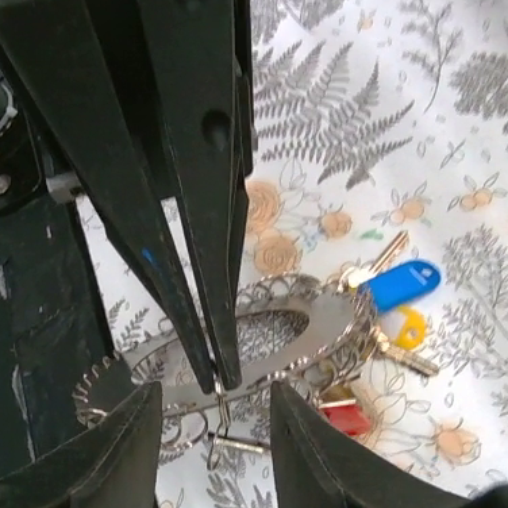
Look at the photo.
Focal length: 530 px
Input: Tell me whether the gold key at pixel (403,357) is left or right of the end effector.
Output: Right.
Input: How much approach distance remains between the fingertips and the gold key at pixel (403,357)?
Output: About 8.1 centimeters.
